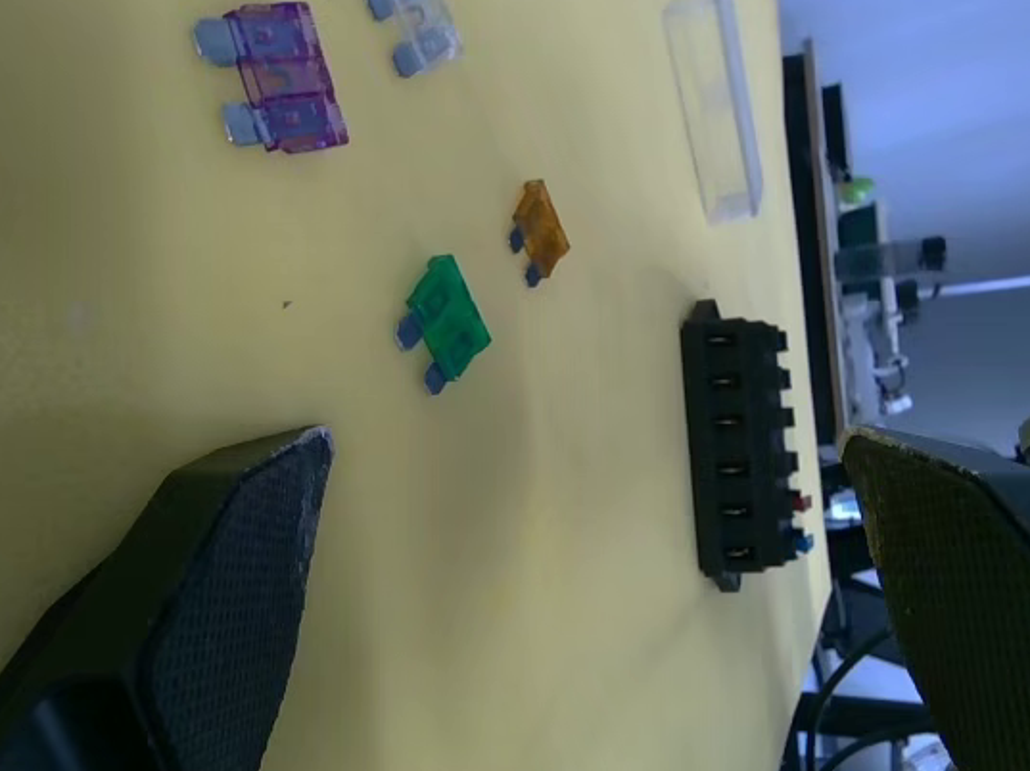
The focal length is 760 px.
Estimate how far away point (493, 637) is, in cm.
13.6
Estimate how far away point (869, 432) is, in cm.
9.6
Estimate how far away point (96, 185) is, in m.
0.077
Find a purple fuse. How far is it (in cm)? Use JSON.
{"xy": [277, 77], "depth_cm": 9.7}
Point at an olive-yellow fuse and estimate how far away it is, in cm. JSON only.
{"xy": [539, 225], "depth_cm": 16.8}
